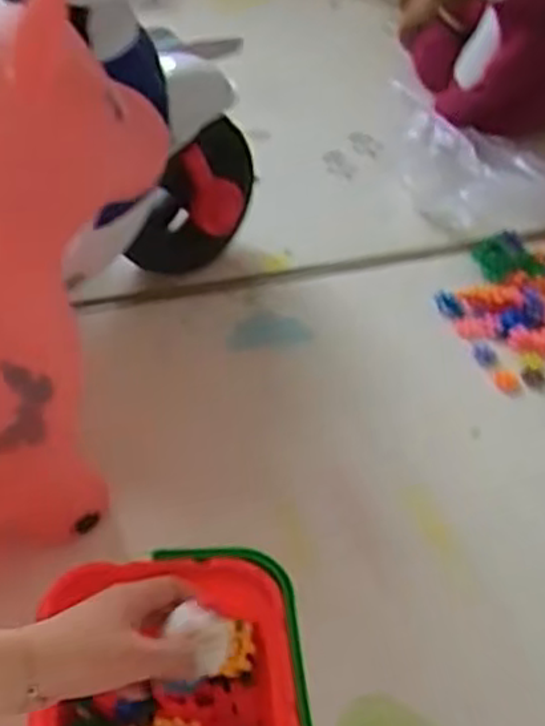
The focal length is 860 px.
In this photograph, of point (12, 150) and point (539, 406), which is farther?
point (539, 406)

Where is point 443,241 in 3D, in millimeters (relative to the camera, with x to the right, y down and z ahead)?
(212, -150, 1118)

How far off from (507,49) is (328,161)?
0.268 m

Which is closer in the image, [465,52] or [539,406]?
[539,406]

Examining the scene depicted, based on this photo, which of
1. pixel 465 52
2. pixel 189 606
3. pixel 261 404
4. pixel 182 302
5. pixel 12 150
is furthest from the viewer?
pixel 465 52

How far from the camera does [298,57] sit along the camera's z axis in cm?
145.6

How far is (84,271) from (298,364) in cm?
25.4

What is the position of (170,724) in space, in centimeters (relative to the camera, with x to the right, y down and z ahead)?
(-7.5, 26.7, 61.5)

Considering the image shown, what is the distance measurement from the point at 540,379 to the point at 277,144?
21.10 inches

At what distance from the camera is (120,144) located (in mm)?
647

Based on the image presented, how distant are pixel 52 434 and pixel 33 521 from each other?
3.52 inches

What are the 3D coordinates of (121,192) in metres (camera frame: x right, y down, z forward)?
(-0.118, -0.132, 0.678)

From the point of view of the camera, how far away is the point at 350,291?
106.3 cm

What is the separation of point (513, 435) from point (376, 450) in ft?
0.501

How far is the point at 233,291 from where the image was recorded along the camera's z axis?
1.047 meters

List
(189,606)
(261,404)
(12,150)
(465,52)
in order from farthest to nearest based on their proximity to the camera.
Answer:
(465,52) > (261,404) > (12,150) > (189,606)

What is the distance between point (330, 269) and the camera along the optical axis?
3.574 ft

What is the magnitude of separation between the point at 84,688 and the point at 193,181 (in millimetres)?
635

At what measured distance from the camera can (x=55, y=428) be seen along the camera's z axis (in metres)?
0.712

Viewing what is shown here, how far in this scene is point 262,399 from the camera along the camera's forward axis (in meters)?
0.922

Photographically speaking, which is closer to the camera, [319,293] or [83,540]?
[83,540]

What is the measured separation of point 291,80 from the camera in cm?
143.1

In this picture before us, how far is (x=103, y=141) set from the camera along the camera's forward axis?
0.626 meters
